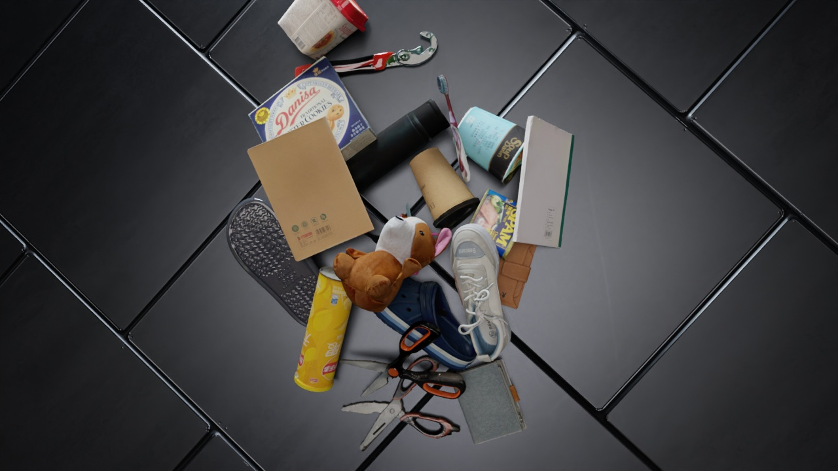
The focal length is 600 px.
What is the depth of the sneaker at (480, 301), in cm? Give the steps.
Edge pixels: (467, 223), (490, 361)
True size across the line of sight ≈ 23.6 cm
Size in the image = √((490 - 467)² + (361 - 223)²) = 140 px
Depth = focal length × true size / size in the image = 600 × 23.6 / 140 = 101.1 cm
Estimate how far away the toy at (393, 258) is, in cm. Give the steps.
Edge pixels: (348, 298), (425, 222)
True size across the line of sight ≈ 17.8 cm
Size in the image = √((425 - 348)² + (298 - 222)²) = 108 px
Depth = focal length × true size / size in the image = 600 × 17.8 / 108 = 98.9 cm
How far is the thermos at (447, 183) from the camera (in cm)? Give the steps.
Edge pixels: (412, 158), (463, 220)
True size across the line of sight ≈ 14.3 cm
Size in the image = √((463 - 412)² + (220 - 158)²) = 80 px
Depth = focal length × true size / size in the image = 600 × 14.3 / 80 = 107.2 cm
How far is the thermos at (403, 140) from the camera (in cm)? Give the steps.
Edge pixels: (351, 175), (441, 111)
True size across the line of sight ≈ 19.9 cm
Size in the image = √((441 - 351)² + (175 - 111)²) = 110 px
Depth = focal length × true size / size in the image = 600 × 19.9 / 110 = 108.5 cm
